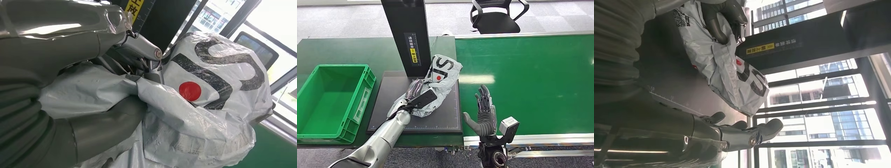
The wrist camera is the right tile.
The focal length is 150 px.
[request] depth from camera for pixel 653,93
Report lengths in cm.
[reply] Approximately 28.1 centimetres.
